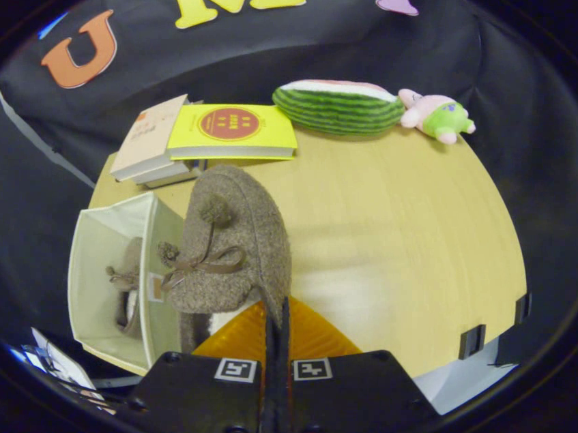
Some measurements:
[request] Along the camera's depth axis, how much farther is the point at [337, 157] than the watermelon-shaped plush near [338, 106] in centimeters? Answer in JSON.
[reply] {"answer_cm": 6.7}
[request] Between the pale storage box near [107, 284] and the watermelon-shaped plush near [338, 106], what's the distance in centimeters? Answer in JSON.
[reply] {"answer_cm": 61.0}
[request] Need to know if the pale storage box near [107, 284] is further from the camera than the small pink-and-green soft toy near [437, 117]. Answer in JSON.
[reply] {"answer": false}
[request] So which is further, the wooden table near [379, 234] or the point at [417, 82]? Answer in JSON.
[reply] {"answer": "point at [417, 82]"}
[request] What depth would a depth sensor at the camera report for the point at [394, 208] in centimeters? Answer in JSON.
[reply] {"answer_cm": 39.0}
